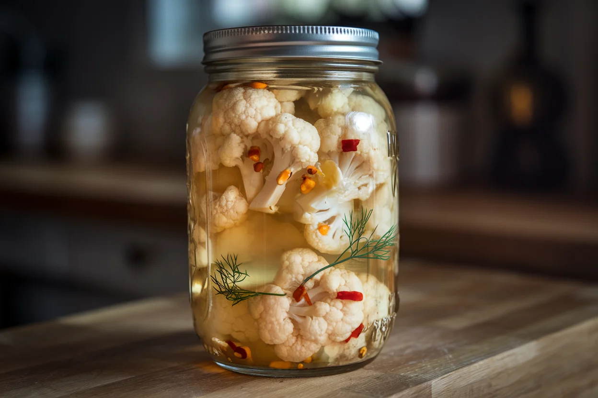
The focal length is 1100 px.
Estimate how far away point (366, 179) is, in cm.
54.1
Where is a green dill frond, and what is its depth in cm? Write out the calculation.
Location: (362, 241)
Edge pixels: (303, 282), (395, 225)
Size in pixels = √((395 − 303)² + (282 − 225)²) = 108 px
Real size ≈ 5.3 cm
Depth = focal length × real size / size in pixels = 1100 × 5.3 / 108 = 54.0 cm
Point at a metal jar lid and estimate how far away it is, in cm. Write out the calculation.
Location: (291, 43)
Edge pixels: (204, 43), (377, 43)
Size in pixels = 377 − 204 = 173 px
Real size ≈ 8.4 cm
Depth = focal length × real size / size in pixels = 1100 × 8.4 / 173 = 53.4 cm
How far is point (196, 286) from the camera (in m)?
0.567
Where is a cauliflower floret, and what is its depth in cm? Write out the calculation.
Location: (306, 316)
Edge pixels: (262, 338), (355, 275)
Size in pixels = √((355 − 262)² + (338 − 275)²) = 112 px
Real size ≈ 5.4 cm
Depth = focal length × real size / size in pixels = 1100 × 5.4 / 112 = 53.0 cm
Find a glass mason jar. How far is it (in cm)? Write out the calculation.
Location: (292, 200)
Edge pixels: (289, 26), (294, 374)
Size in pixels = √((294 − 289)² + (374 − 26)²) = 348 px
Real size ≈ 17.0 cm
Depth = focal length × real size / size in pixels = 1100 × 17.0 / 348 = 53.7 cm
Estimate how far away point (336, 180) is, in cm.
53.0
